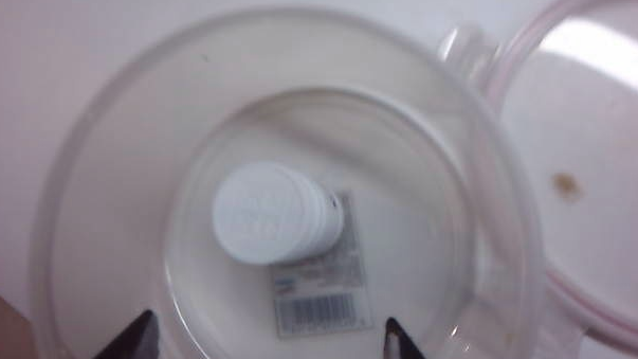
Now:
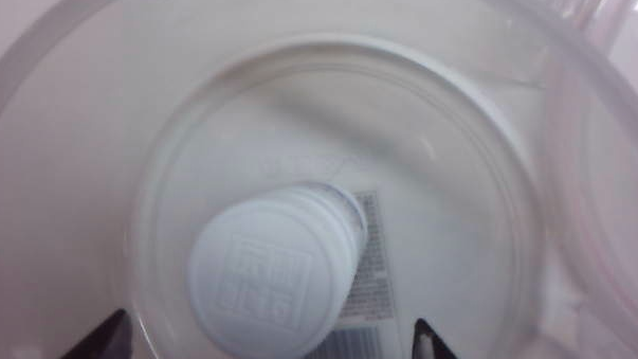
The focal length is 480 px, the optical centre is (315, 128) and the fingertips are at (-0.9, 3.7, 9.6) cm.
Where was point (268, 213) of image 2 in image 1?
[266, 169]
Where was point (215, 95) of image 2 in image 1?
[236, 124]
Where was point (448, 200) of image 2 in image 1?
[403, 196]
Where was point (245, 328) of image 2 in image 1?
[248, 242]
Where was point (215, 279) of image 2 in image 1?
[230, 213]
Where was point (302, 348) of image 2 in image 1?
[282, 251]
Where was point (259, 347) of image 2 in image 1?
[256, 252]
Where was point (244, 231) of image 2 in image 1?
[250, 182]
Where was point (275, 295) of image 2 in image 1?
[267, 220]
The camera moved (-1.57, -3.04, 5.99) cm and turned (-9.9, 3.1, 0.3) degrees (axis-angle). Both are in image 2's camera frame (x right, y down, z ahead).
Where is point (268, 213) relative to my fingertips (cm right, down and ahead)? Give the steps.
Match in image 1: (266, 169)
Lens distortion: small
Without the rotation = (266, 169) rotated by (9.9, -3.1, -0.3) degrees = (240, 86)
Disparity in y = 86 − 213 = -127 px
Pixels from centre = 86 − 128 = -42 px
Depth = (focal length × move down − pixels from centre × move ahead) ÷ disparity = (480 × (-3.04) − (-42) × 5.99) ÷ (-127) = (-1459.2 − (-251.58)) ÷ (-127) = -1207.62 ÷ (-127) = 9.5 cm
Right of the camera = (x − centre x) × depth ÷ focal length = (268 − 315) × 9.5 ÷ 480 = -0.9 cm
Down from the camera = (y − centre y) × depth ÷ focal length = (213 − 128) × 9.5 ÷ 480 = 1.7 cm
From the fingertips = (right, down, depth) − fingertips = (-0.9, 1.7, 9.5) − (-0.9, 3.7, 9.6) = (0.0, -2.0, -0.1) cm
Would the fingertips close on that exact spot? maybe
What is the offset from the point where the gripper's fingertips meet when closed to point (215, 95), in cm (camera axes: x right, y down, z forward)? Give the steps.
Match in image 1: (236, 124)
Lens distortion: small
Without the rotation = (236, 124) rotated by (9.9, -3.1, -0.3) degrees = (207, 40)
Disparity in y = 40 − 95 = -55 px
Pixels from centre = 40 − 128 = -88 px
Depth = (focal length × move down − pixels from centre × move ahead) ÷ disparity = (480 × (-3.04) − (-88) × 5.99) ÷ (-55) = (-1459.2 − (-527.12)) ÷ (-55) = -932.08 ÷ (-55) = 16.9 cm
Right of the camera = (x − centre x) × depth ÷ focal length = (215 − 315) × 16.9 ÷ 480 = -3.5 cm
Down from the camera = (y − centre y) × depth ÷ focal length = (95 − 128) × 16.9 ÷ 480 = -1.2 cm
From the fingertips = (right, down, depth) − fingertips = (-3.5, -1.2, 16.9) − (-0.9, 3.7, 9.6) = (-2.6, -4.9, 7.3) cm
Would the fingertips close on that exact spot? no
